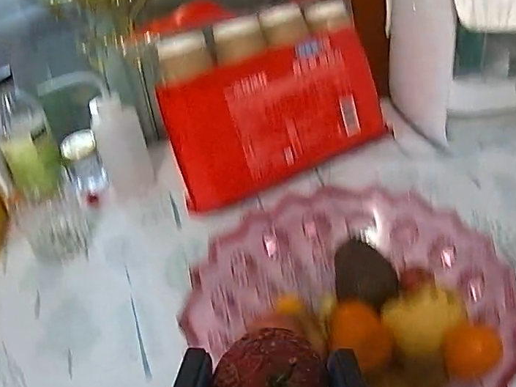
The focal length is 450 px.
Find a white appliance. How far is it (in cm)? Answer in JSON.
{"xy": [486, 8], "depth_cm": 40.1}
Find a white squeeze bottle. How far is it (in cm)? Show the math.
Position in the image: (116, 127)
Edges: (98, 151), (144, 137)
Span in the image = sqrt((144 - 98)^2 + (151 - 137)^2) = 48 px
True span ≈ 6.0 cm
Distance = focal length * true span / span in the image = 450 * 6.0 / 48 = 56.2 cm
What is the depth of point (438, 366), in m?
0.310
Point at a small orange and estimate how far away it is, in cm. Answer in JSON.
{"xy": [474, 349], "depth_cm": 28.3}
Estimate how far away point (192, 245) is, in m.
0.496
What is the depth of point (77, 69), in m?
0.583
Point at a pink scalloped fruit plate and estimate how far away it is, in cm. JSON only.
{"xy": [279, 250], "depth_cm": 42.6}
